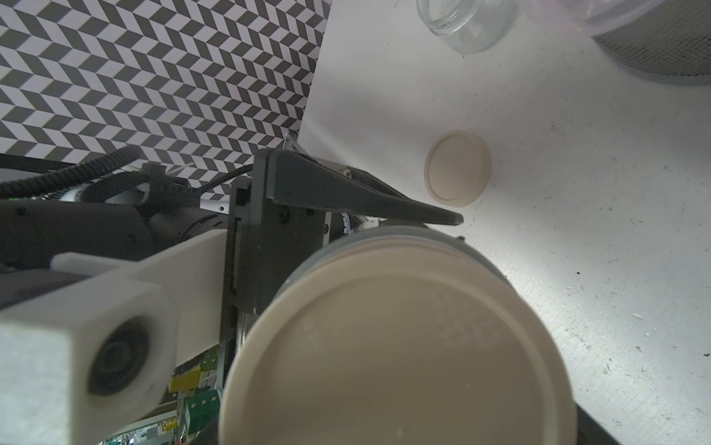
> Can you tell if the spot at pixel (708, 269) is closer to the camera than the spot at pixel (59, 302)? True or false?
False.
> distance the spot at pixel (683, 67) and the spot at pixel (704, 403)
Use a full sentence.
Between the spot at pixel (683, 67) and the spot at pixel (704, 403), the distance is 8.2 in.
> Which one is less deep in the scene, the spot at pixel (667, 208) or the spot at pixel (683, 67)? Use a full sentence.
Checking the spot at pixel (667, 208) against the spot at pixel (683, 67), the one with less depth is the spot at pixel (683, 67).
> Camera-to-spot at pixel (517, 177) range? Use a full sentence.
The camera's distance to the spot at pixel (517, 177) comes out to 11.5 in.
